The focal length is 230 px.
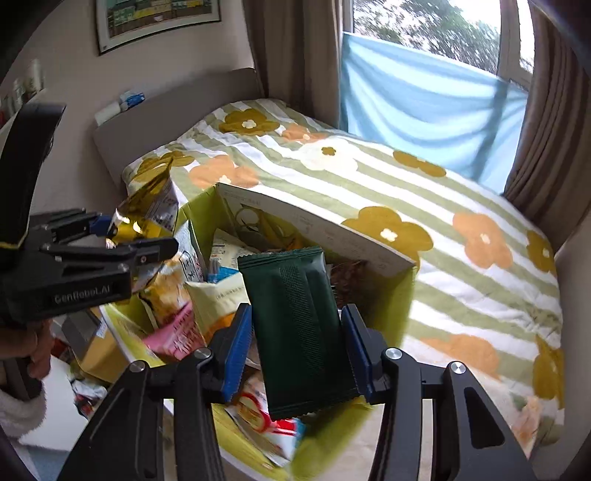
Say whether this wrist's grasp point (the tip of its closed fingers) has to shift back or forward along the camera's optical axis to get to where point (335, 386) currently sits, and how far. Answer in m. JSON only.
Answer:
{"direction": "back", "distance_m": 0.031}

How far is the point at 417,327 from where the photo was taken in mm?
443

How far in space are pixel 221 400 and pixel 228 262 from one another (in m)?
0.247

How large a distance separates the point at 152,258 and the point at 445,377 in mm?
179

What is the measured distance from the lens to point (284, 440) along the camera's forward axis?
5.81 inches

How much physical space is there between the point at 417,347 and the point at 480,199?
818 millimetres

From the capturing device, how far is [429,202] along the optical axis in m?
0.715

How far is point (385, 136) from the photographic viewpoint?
3.868ft

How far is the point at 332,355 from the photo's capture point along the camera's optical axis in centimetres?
10.4

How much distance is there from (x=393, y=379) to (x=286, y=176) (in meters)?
0.849

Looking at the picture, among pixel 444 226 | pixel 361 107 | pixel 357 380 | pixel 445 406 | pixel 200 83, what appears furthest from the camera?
pixel 361 107

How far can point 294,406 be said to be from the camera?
0.310 ft

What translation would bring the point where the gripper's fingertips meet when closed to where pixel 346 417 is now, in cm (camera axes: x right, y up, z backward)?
(4.2, -10.3, -2.3)

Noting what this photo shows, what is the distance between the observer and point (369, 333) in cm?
9.1

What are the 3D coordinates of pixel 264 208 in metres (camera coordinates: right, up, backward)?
(-0.043, 0.061, -0.308)

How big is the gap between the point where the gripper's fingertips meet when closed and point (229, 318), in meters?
0.095

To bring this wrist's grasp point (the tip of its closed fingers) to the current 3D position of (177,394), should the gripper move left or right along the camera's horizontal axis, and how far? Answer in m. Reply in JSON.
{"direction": "left", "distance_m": 0.037}

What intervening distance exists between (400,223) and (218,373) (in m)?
0.709

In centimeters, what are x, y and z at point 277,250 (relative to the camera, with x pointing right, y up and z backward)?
(-2.8, 0.3, -34.4)

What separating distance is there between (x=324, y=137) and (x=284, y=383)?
3.694 ft

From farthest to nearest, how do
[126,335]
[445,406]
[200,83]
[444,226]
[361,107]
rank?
[361,107] > [200,83] > [444,226] > [126,335] > [445,406]

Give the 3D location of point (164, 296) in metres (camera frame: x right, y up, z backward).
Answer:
(-0.156, -0.051, -0.234)

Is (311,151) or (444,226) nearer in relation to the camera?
(444,226)

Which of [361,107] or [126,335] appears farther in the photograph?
[361,107]

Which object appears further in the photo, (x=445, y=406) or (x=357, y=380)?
(x=357, y=380)

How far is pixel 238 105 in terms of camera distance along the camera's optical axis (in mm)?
1069

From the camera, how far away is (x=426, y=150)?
106.6 centimetres
